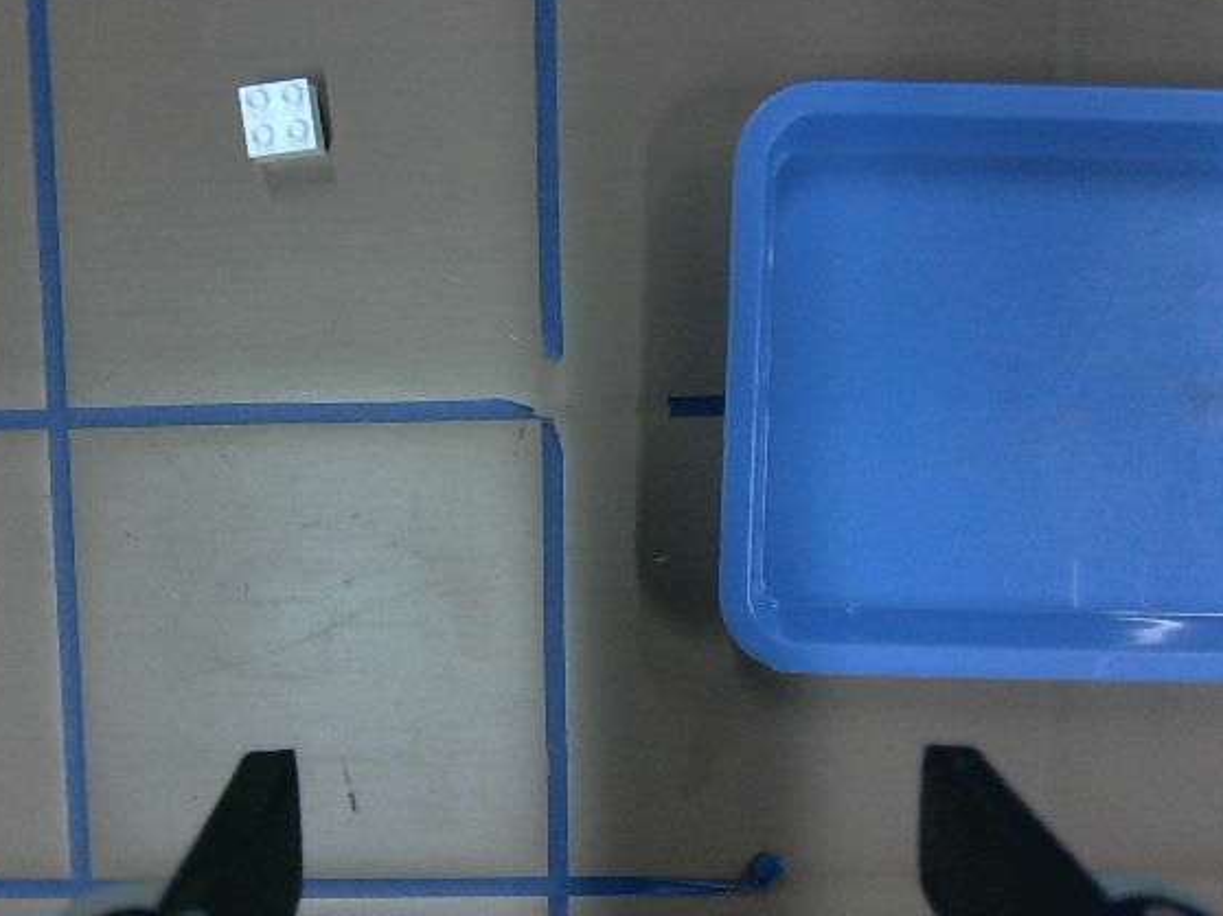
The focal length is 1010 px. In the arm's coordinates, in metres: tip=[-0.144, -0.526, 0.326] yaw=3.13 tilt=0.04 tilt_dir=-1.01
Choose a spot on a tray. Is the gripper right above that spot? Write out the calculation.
Tray: pixel (993, 378)
Going straight down, the gripper lands at: (577, 463)
Offset right in the picture ≈ 0.198 m
Offset up in the picture ≈ 0.040 m
Picture right, in the arm's axes = (cos(yaw), sin(yaw)) = (cos(3.13), sin(3.13)) = (-1.000, 0.012)
Picture up, in the arm's axes = (-sin(yaw), cos(yaw)) = (-0.012, -1.000)
Move = offset right × picture right + offset up × picture up = 0.198 × (-1.000, 0.012) + 0.040 × (-0.012, -1.000) = (-0.198, -0.038) m
Goal = tip + move = (-0.144, -0.526) + (-0.198, -0.038) = (-0.342, -0.564) m
Length of the move = √((-0.198)² + (-0.038)²) = 0.202 m
Lined up (within 0.02 m)? 0.202 ≥ 0.02, so no
